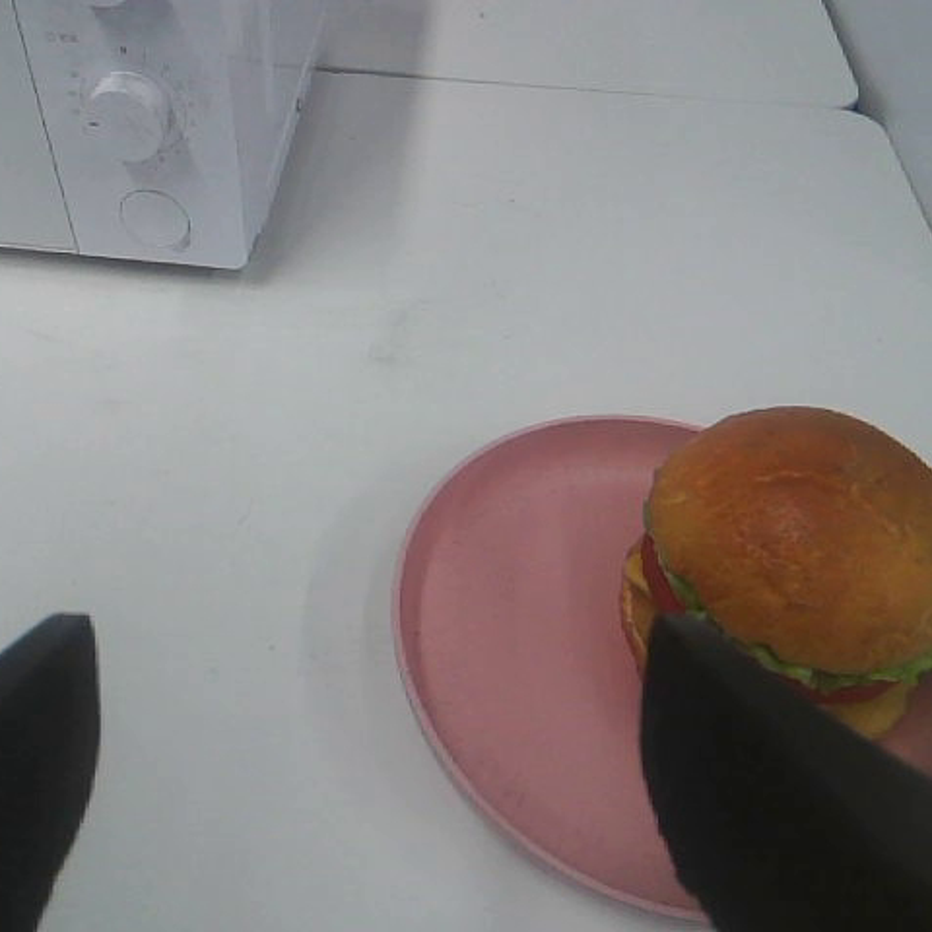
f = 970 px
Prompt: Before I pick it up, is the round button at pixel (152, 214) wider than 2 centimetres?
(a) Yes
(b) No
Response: (a) Yes

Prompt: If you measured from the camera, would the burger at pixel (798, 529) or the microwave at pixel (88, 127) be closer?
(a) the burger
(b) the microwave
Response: (a) the burger

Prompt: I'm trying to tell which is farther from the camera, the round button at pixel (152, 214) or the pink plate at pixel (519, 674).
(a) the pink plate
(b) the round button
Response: (b) the round button

